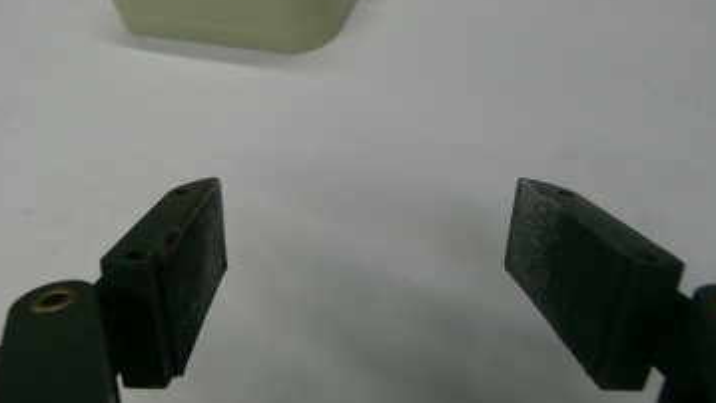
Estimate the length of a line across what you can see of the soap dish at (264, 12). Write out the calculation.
Actual size ≈ 11.6 cm
Opposite edges: (114, 2), (354, 2)
Size in pixels = 354 - 114 = 240 px
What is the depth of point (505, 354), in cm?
11.5
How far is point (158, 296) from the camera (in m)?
0.068
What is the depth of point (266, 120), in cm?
17.5
